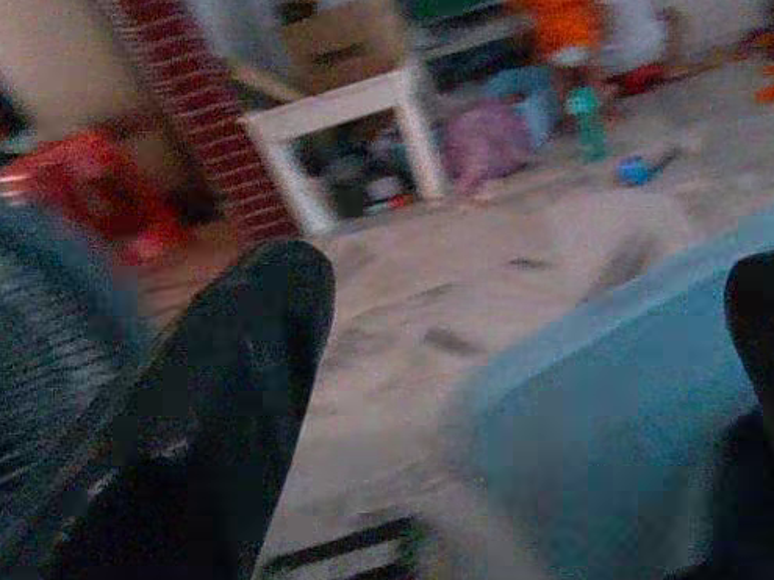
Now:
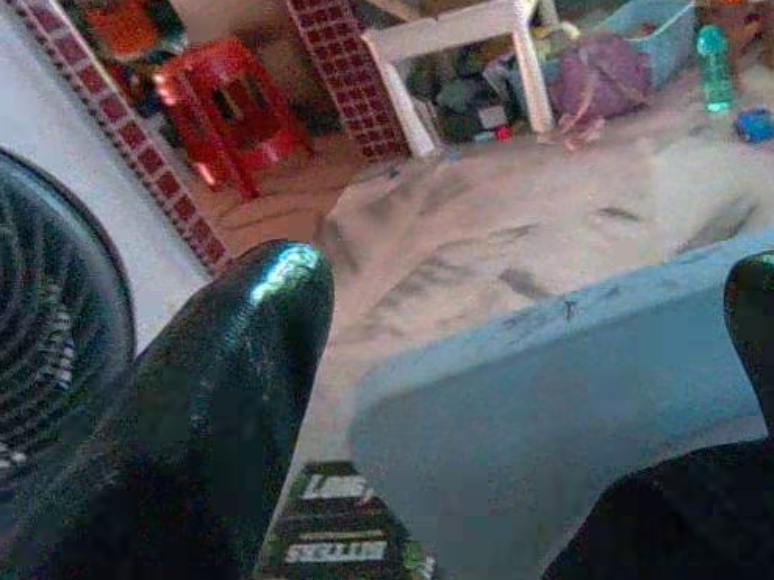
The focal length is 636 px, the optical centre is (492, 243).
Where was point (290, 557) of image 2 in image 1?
out of view
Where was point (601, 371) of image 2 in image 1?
[664, 347]
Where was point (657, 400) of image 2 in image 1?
[713, 366]
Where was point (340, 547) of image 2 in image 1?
out of view
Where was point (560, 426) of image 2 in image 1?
[634, 405]
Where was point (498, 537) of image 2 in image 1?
[585, 528]
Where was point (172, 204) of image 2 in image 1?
hidden
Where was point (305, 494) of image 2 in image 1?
out of view
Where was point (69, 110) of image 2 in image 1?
out of view
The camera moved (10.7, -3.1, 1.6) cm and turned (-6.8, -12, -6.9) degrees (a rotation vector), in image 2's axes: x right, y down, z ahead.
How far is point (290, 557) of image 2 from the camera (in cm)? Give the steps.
Match in image 1: out of view, so can't triangulate
Depth by eye ≈ 78.7 cm
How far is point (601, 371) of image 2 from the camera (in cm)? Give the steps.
Match in image 1: (664, 347)
Lens distortion: small
Without the rotation = (664, 347) rotated by (6.8, 12, 6.9) degrees = (803, 305)
Disparity in x = 803 − 601 = 202 px
Pixels from centre = 803 − 492 = 311 px
Depth = (focal length × move right − pixels from centre × move ahead) / disparity = (636 × 10.7 − 311 × 1.6) / 202 = (6805.2 − 497.6) / 202 = 6307.6 / 202 = 31.2 cm
